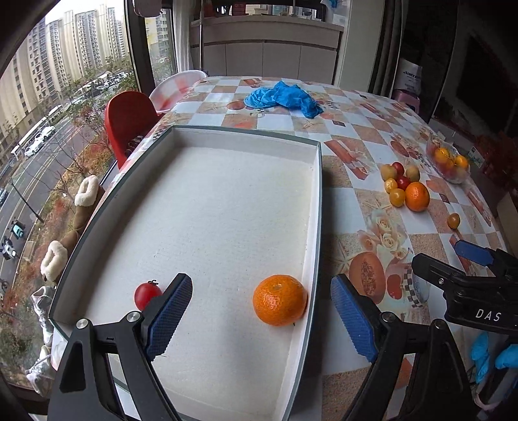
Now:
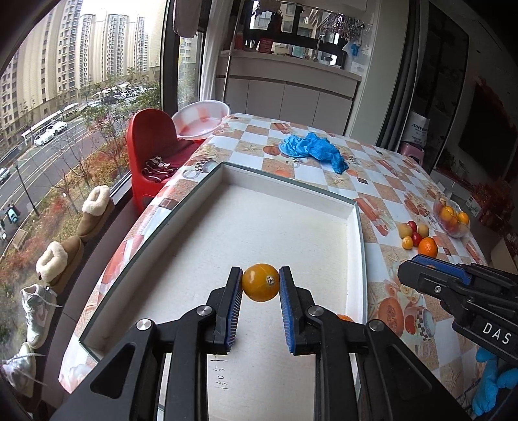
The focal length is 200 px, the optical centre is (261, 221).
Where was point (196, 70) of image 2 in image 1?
[170, 45]
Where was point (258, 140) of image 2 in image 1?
[223, 98]
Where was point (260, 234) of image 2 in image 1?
[207, 190]
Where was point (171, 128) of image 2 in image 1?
[149, 105]
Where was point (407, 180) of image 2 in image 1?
[395, 123]
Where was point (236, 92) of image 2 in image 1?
[214, 58]
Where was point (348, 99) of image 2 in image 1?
[332, 50]
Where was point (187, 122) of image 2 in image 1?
[167, 96]
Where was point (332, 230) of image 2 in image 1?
[292, 177]
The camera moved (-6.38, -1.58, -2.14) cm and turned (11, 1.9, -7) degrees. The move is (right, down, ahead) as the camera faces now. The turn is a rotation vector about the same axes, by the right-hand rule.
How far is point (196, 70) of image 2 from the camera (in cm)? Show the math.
Match in image 1: (170, 45)
Lens distortion: too large to triangulate
Estimated depth ~ 129.7 cm
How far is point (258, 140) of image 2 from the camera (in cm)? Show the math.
Match in image 1: (223, 98)
Lens distortion: too large to triangulate
Estimated depth ~ 46.3 cm
